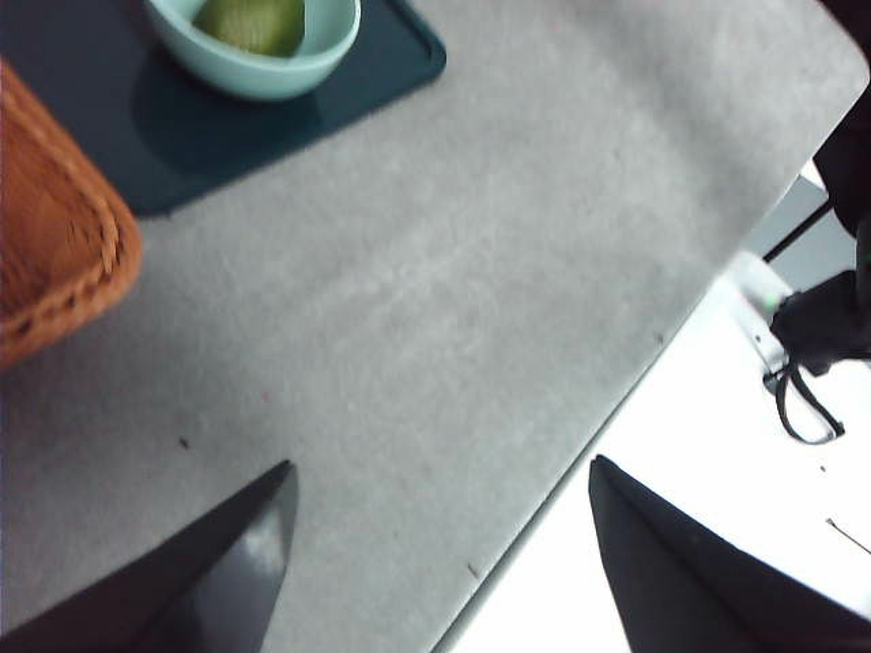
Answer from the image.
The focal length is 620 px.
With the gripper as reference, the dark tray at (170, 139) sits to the left.
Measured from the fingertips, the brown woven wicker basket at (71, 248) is 9.0 inches away.
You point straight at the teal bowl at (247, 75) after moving 4.4 inches left and 3.2 inches up.
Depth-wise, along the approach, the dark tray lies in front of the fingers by 10.2 inches.
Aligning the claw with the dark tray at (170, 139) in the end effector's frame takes 6.1 inches left and 1.9 inches up.
